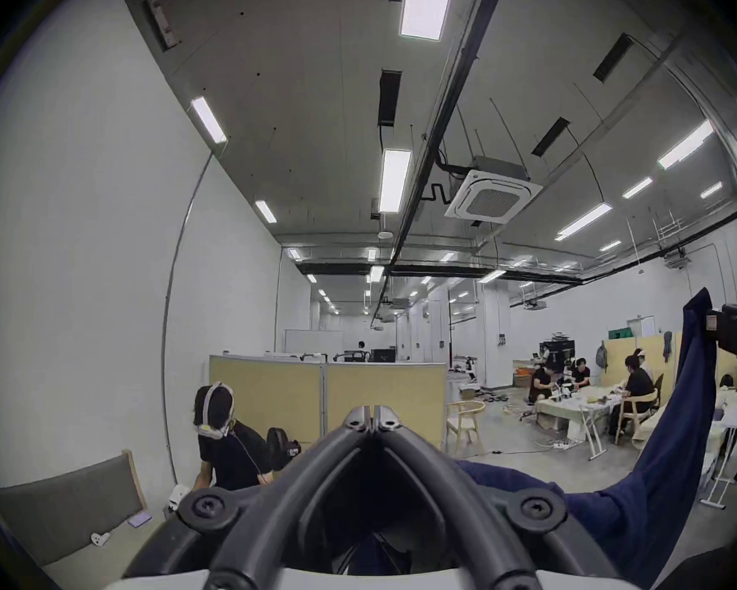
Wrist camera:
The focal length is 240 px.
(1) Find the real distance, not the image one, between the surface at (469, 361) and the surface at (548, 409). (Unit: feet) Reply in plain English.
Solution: I'd say 14.3 feet.
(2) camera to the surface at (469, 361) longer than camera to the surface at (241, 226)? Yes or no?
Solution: yes
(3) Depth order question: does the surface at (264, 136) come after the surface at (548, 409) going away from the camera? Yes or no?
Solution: yes
